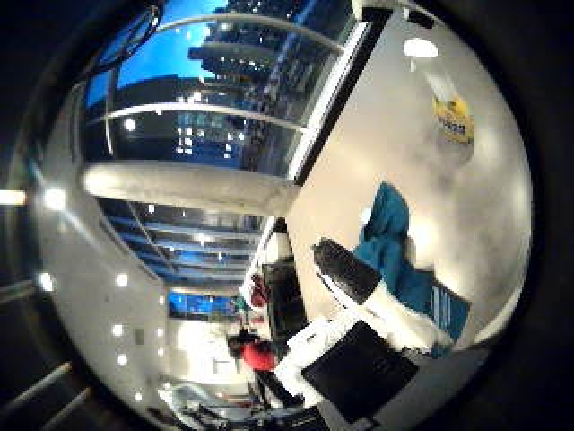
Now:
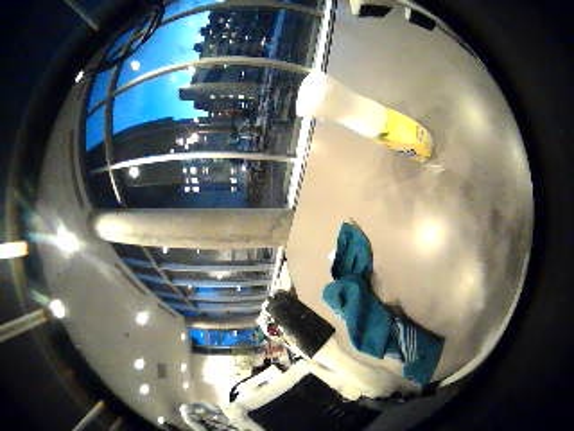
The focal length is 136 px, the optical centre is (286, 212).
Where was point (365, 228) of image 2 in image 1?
[401, 192]
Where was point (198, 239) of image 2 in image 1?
[189, 197]
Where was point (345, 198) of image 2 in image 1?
[382, 161]
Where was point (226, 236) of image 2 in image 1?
[220, 197]
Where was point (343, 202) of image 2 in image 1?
[379, 164]
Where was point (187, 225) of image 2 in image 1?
[180, 180]
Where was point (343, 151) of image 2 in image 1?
[385, 118]
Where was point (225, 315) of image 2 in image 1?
[205, 281]
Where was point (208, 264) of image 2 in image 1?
[194, 227]
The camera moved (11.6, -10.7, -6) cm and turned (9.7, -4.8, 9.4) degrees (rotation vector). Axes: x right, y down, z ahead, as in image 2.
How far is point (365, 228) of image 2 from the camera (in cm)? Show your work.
Match in image 1: (401, 192)
Lens distortion: too large to triangulate
Depth by eye: about 33.9 cm
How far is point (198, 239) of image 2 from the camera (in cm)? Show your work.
Match in image 1: (189, 197)
Lens distortion: too large to triangulate
Depth by eye: about 156.1 cm
